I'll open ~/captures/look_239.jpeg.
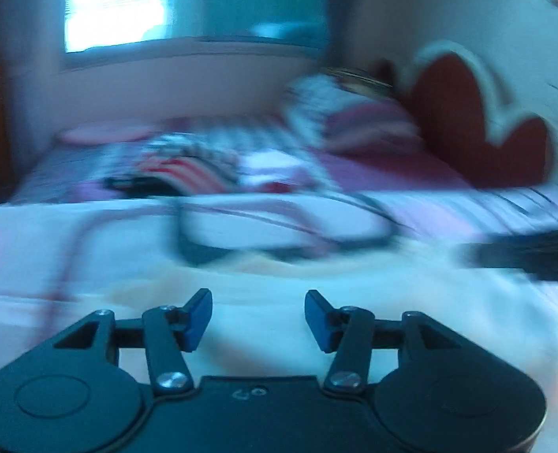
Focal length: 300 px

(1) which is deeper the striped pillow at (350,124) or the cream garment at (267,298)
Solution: the striped pillow
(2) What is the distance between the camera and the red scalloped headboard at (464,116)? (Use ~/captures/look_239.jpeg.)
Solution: 1102 mm
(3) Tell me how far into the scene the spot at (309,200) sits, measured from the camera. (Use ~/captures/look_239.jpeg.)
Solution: 334 mm
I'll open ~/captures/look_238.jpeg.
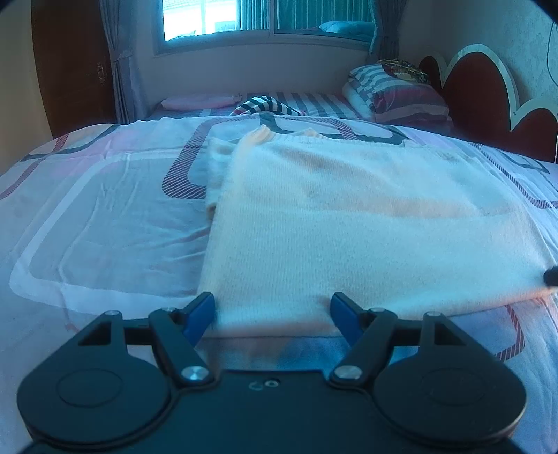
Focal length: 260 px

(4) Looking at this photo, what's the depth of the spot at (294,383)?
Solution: 58 mm
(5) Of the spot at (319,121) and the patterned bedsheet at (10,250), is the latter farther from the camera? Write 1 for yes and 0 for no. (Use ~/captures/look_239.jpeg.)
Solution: 0
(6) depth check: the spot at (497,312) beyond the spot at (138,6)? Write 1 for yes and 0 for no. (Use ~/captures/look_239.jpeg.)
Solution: 0
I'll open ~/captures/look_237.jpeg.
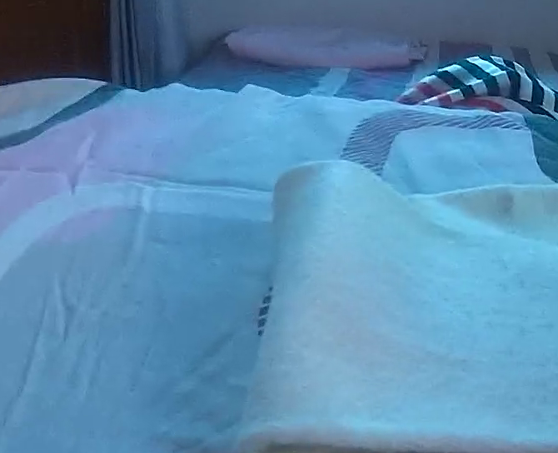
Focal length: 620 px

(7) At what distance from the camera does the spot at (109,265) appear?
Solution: 234 mm
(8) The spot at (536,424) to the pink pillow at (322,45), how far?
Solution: 1496 mm
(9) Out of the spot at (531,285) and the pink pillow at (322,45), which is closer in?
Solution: the spot at (531,285)
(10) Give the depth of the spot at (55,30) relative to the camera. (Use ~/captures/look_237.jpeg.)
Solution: 1958 mm
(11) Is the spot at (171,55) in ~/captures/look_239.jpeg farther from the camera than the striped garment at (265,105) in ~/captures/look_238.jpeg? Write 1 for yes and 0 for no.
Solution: 1
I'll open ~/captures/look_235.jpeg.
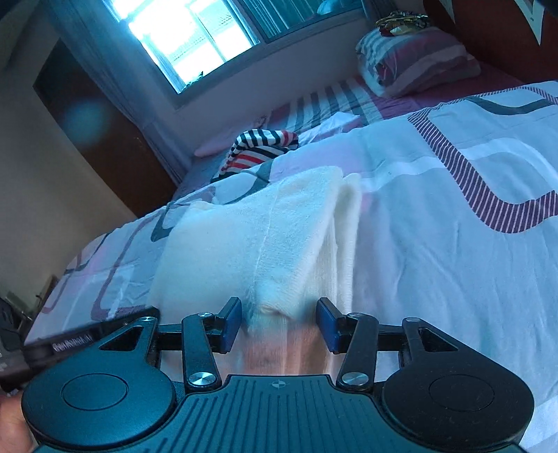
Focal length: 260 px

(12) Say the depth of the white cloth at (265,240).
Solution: 162 mm
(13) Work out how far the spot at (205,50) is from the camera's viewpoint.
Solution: 1517 mm
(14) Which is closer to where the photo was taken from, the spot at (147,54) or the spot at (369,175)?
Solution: the spot at (369,175)
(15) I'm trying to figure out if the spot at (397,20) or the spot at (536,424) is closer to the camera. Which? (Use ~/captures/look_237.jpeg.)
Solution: the spot at (536,424)
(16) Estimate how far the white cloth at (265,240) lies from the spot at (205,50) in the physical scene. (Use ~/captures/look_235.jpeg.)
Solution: 2051 mm
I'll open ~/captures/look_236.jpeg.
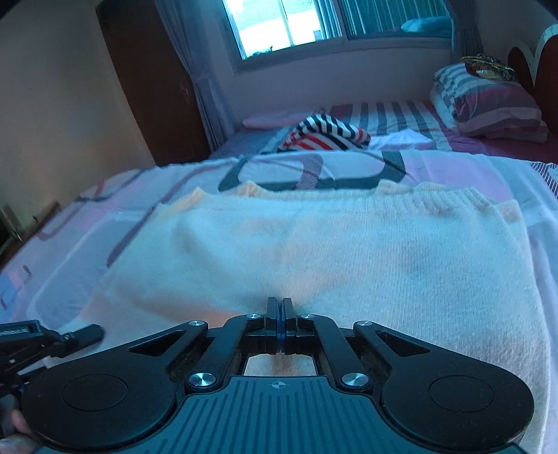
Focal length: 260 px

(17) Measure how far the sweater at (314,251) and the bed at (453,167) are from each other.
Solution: 200 mm
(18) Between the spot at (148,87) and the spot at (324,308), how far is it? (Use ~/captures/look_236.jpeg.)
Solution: 2473 mm
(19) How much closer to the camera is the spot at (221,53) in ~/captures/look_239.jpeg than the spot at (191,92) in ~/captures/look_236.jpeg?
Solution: 291 mm
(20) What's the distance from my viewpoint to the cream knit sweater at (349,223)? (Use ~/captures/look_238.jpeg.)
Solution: 203 mm
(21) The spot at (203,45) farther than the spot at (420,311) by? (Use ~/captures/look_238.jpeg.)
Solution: 1263 mm
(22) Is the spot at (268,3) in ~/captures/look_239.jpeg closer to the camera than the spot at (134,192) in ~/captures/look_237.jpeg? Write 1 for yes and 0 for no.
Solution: 0
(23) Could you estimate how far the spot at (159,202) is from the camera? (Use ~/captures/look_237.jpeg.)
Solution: 278 mm
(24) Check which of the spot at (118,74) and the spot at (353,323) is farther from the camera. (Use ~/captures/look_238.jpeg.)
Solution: the spot at (118,74)
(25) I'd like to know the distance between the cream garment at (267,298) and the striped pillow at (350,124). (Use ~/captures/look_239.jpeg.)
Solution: 1145 mm
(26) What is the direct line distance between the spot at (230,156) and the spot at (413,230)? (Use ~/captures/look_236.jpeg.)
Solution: 1225 mm
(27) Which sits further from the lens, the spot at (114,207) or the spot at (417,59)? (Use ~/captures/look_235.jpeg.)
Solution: the spot at (114,207)
